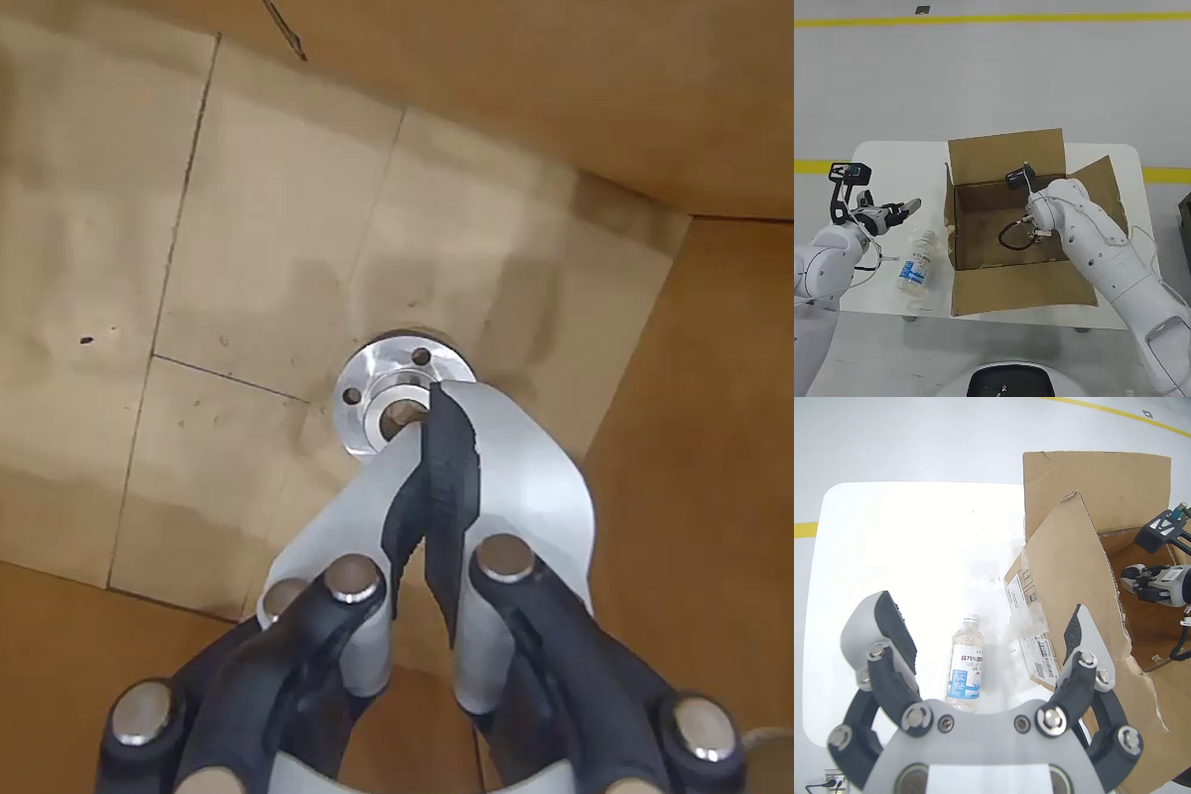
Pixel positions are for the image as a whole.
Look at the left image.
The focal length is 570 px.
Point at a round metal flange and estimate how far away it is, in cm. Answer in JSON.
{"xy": [380, 388], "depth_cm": 20.5}
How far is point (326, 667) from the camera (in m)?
0.080
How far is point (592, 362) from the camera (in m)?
0.220
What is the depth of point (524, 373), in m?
0.220
